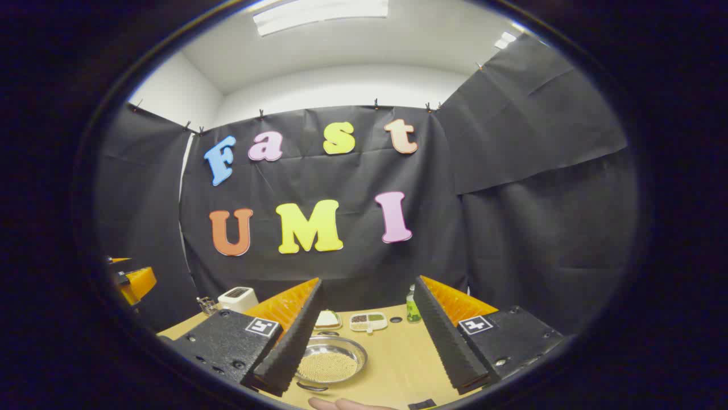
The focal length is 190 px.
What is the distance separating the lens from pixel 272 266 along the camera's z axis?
89.2 centimetres

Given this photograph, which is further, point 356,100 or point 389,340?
point 356,100

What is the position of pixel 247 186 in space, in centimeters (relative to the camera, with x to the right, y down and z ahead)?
(-72.0, -15.7, 93.5)

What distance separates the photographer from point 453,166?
1118 millimetres

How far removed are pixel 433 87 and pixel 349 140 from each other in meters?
1.344

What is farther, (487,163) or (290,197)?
(290,197)

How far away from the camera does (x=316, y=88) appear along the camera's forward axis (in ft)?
4.519

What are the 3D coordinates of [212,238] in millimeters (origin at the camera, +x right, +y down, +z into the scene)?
(-907, 199, 783)

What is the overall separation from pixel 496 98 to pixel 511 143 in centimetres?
33.9

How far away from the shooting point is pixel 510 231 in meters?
0.655

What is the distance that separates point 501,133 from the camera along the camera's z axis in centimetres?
66.5

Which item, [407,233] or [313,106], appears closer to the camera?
[407,233]

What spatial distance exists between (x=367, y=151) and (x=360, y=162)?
0.102 m

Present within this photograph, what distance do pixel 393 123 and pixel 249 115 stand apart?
1.276 meters

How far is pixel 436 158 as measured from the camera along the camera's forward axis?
1.138m

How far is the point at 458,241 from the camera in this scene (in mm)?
987

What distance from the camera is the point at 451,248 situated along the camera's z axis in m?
0.980
